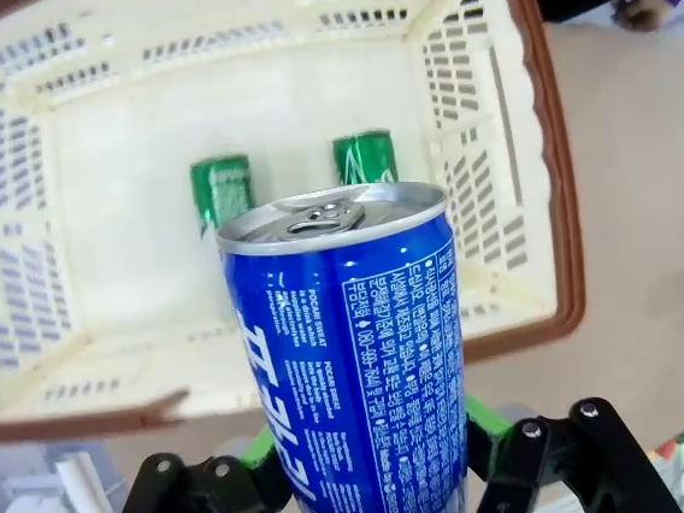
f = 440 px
What's the depth to the held can at (x=348, y=358)? approximately 8.5 cm
What's the depth to pixel (x=314, y=170)? approximately 39.3 cm
What's the depth to pixel (x=611, y=301)? approximately 45.1 cm
